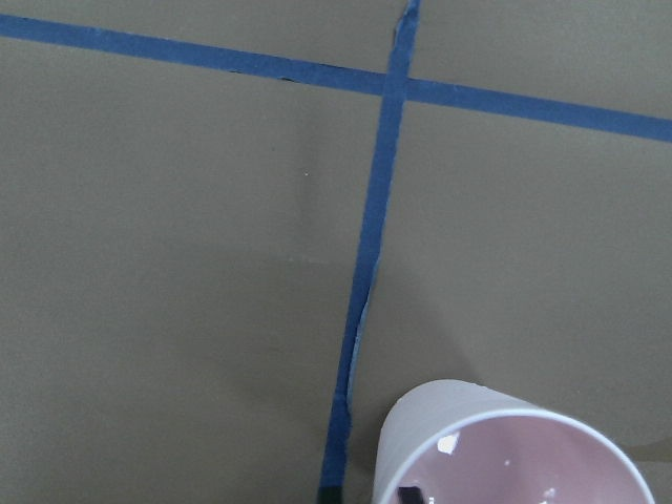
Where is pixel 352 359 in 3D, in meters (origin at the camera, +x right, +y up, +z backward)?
(0.007, -0.044, -0.207)

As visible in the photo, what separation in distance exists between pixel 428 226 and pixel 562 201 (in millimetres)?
59

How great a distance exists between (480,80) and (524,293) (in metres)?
0.095

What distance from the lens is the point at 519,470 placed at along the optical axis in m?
0.201

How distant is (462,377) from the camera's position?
0.686ft

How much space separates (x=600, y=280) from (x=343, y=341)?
0.113 metres

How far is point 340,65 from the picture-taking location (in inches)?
8.44

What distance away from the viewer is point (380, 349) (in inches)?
8.24

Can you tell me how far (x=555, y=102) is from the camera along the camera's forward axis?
21.3cm

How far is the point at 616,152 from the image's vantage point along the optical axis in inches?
8.35

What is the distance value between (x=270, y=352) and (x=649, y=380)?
0.163 m

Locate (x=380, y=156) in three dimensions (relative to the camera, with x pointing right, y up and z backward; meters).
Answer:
(0.019, 0.043, -0.213)

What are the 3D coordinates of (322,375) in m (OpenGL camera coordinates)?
(-0.006, -0.052, -0.209)

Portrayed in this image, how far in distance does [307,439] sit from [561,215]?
14.5cm

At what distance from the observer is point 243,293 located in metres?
0.210

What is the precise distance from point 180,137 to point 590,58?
18.3 cm

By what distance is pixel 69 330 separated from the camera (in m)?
0.210

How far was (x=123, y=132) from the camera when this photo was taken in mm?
213
